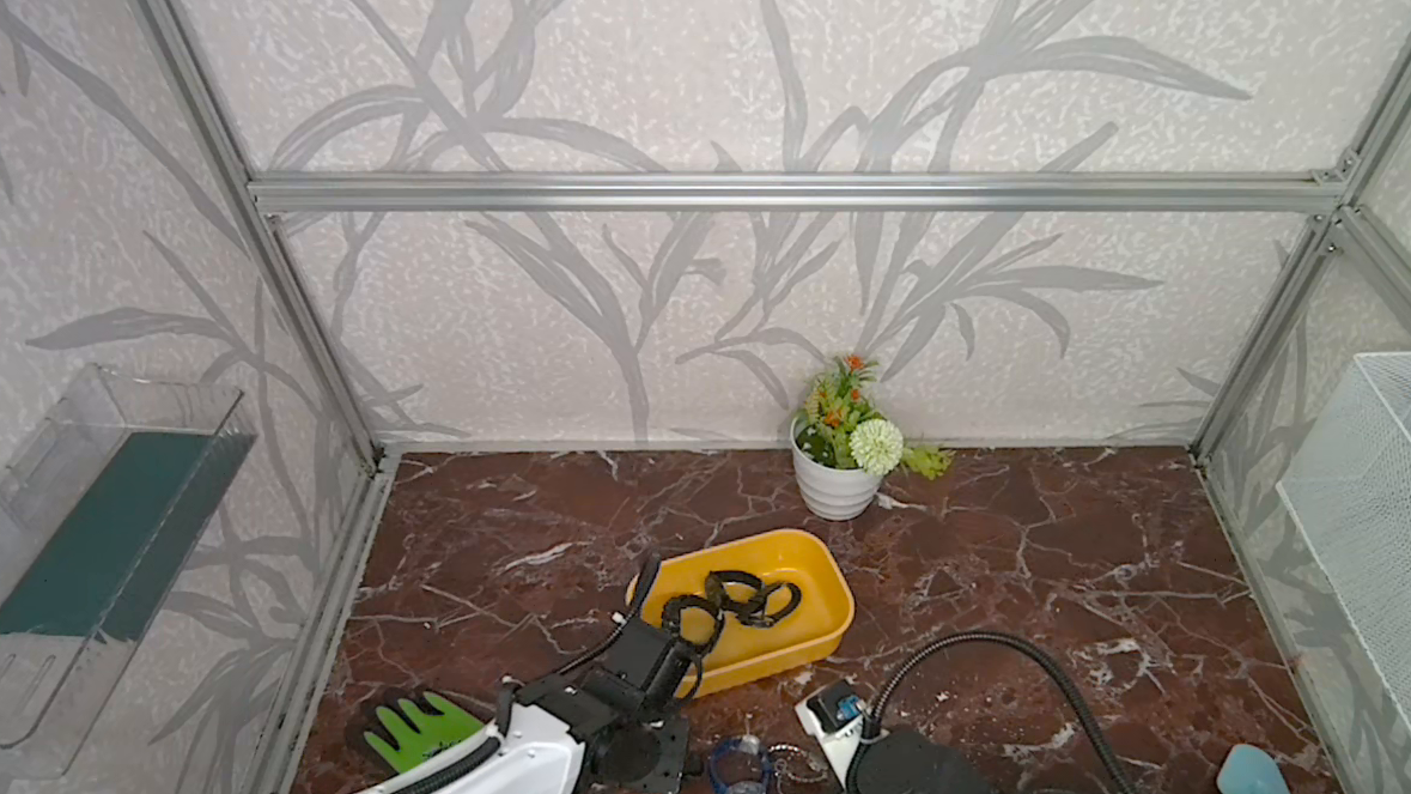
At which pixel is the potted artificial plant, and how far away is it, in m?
(841, 447), 1.040 m
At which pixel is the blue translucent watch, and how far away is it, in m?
(743, 774), 0.937 m
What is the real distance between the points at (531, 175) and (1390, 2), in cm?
86.1
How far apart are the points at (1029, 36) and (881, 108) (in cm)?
15.5
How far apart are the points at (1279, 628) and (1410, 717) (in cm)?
36.3
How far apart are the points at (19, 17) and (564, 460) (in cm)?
69.0
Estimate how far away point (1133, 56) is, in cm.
87.5
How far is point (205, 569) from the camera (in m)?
0.93
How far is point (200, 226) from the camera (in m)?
0.91
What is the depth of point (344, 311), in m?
1.10
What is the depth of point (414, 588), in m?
1.09
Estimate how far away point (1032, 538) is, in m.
1.14
